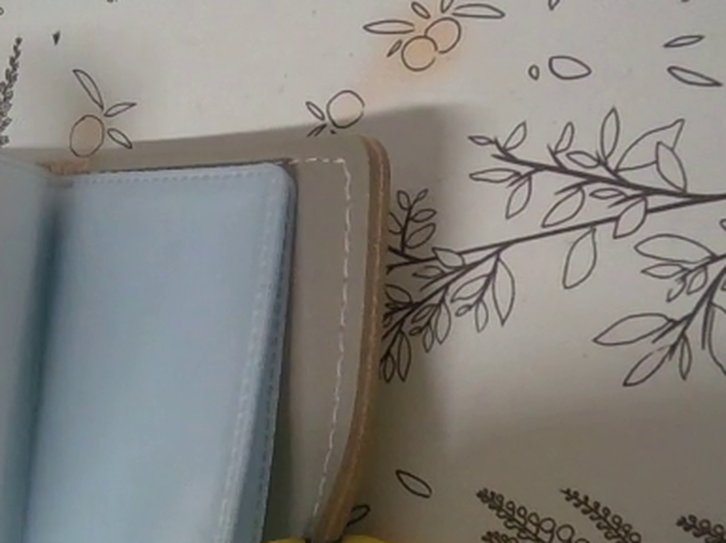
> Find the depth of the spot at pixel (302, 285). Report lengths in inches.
approximately 3.7 inches
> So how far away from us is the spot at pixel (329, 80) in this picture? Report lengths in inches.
approximately 4.2 inches
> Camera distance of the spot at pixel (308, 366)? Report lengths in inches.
approximately 3.6 inches
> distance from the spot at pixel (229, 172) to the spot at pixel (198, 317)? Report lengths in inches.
approximately 0.8 inches
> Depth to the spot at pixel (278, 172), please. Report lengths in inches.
approximately 3.7 inches
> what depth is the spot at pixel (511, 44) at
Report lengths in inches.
approximately 3.8 inches
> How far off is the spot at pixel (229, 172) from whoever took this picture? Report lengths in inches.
approximately 3.8 inches
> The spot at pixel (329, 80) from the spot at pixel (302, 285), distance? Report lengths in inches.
approximately 1.3 inches
